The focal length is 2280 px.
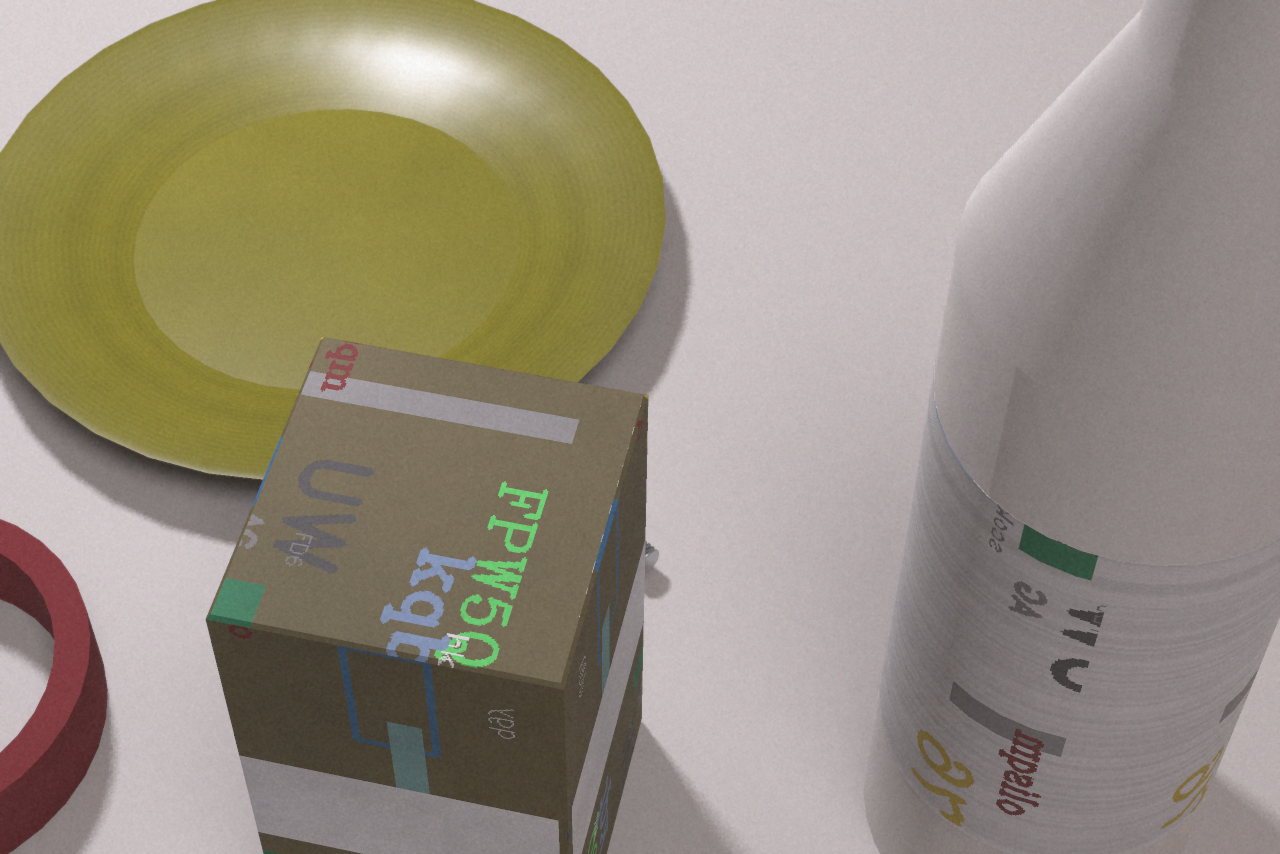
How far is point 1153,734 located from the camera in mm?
445

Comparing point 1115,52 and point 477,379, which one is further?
point 477,379

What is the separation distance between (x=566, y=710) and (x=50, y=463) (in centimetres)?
23.2

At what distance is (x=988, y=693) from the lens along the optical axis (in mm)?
447

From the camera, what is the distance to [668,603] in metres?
0.574

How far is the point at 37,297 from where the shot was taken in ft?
2.025

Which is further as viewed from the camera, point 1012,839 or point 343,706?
point 1012,839

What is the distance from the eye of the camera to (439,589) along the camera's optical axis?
42.5cm

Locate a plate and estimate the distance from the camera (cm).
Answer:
[315,213], 65.2 cm

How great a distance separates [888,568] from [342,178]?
200 millimetres

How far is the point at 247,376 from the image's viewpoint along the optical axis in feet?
2.013

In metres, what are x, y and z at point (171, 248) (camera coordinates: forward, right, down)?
(0.643, -0.132, -0.050)

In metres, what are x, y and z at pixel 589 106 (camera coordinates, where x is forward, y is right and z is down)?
(0.664, -0.015, -0.093)

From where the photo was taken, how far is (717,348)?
24.68 inches

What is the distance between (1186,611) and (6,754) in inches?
10.51

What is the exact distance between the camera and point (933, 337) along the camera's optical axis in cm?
63.0

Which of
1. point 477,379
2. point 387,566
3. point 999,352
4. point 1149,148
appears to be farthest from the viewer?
point 477,379

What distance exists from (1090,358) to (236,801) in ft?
0.843
